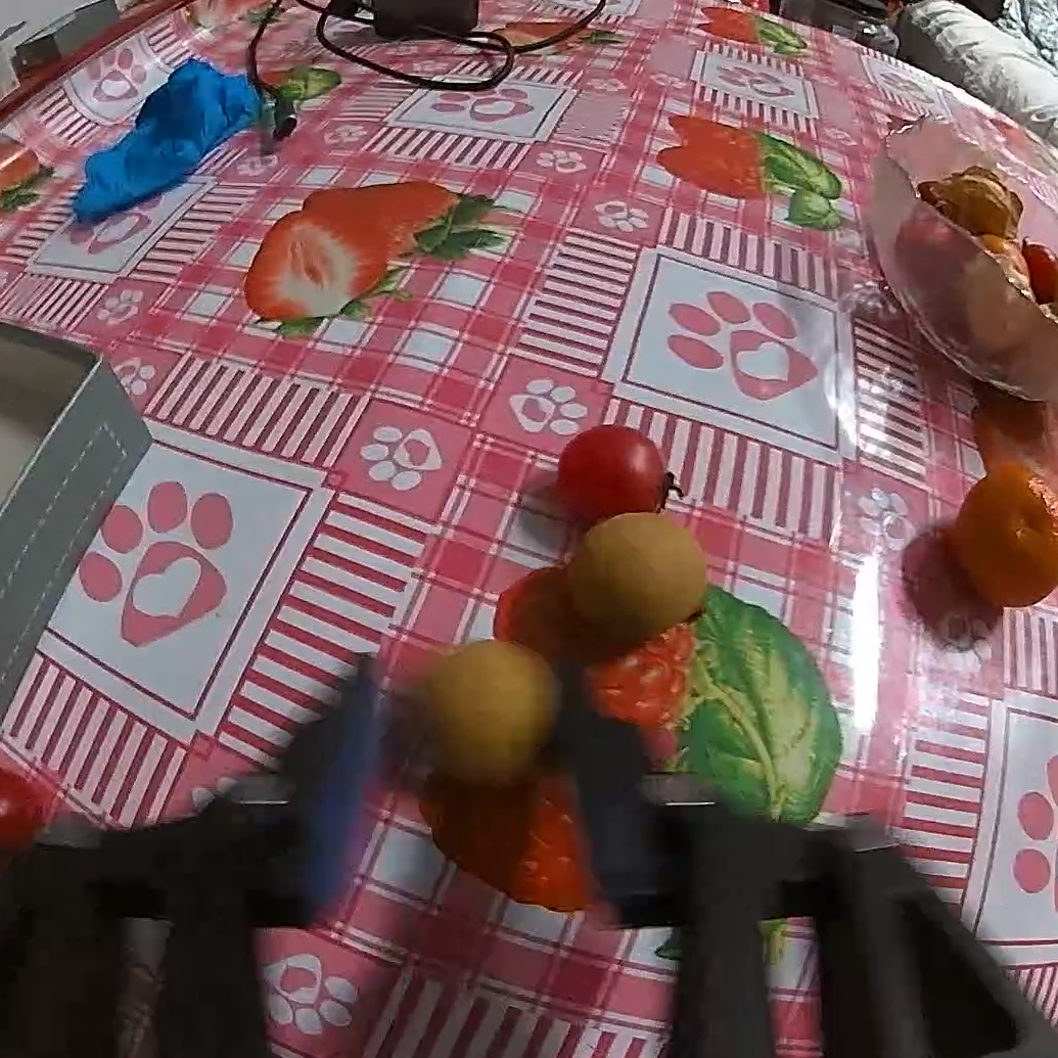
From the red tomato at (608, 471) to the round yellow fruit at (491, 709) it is 5.6 centimetres.
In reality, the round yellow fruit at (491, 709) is 2.4 centimetres wide.
